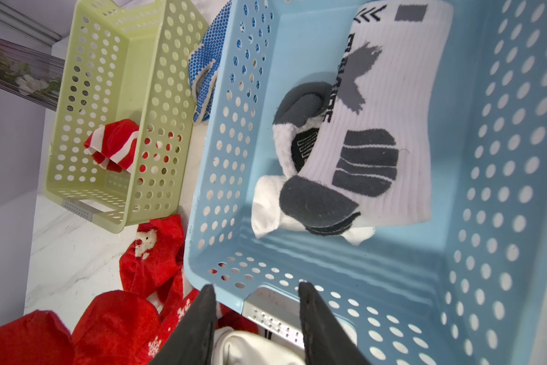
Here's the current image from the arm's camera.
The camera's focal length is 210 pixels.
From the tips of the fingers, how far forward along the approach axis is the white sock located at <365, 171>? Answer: 7.6 centimeters
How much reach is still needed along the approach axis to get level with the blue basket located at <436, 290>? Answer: 5.2 centimeters
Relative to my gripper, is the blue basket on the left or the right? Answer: right
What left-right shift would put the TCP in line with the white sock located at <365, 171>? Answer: right: 8.0 centimeters
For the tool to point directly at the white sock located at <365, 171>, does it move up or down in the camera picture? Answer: up
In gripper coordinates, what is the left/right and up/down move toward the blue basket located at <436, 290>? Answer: right: 15.0 centimeters / down: 6.7 centimeters
